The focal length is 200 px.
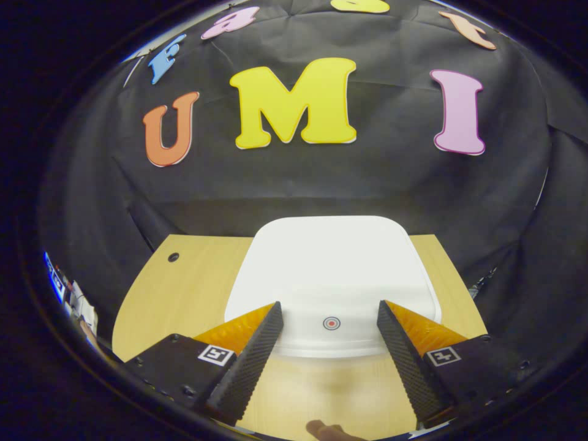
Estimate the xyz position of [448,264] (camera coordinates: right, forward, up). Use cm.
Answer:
(47.8, 46.3, -16.0)

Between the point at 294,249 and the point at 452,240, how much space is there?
2.141ft

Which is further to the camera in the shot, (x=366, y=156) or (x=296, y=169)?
(x=296, y=169)

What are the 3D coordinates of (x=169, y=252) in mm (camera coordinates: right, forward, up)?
(-545, 708, -144)

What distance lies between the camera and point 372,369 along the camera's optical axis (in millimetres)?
269

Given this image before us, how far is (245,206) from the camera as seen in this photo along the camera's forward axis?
2.130 feet

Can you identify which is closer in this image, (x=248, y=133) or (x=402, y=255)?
(x=402, y=255)

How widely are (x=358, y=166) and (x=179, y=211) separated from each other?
702 mm

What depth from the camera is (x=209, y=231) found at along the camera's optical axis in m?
0.758

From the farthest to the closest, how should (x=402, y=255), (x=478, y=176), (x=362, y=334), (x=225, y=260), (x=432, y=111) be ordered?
(x=225, y=260) > (x=478, y=176) > (x=432, y=111) > (x=402, y=255) > (x=362, y=334)

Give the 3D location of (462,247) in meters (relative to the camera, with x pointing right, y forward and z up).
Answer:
(0.626, 0.529, -0.114)

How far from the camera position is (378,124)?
0.416 metres

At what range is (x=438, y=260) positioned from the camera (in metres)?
0.489

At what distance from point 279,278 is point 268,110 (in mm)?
488

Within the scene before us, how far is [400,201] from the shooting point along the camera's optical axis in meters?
0.528

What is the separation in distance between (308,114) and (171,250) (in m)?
0.771

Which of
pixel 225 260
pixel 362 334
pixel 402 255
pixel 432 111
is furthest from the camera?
pixel 225 260

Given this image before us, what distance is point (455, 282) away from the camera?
1.317 feet

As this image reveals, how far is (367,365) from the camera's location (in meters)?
0.282

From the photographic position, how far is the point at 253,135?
0.510 m

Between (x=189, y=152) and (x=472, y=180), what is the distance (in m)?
0.924

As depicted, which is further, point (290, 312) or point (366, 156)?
point (366, 156)

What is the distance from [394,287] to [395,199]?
0.440 metres
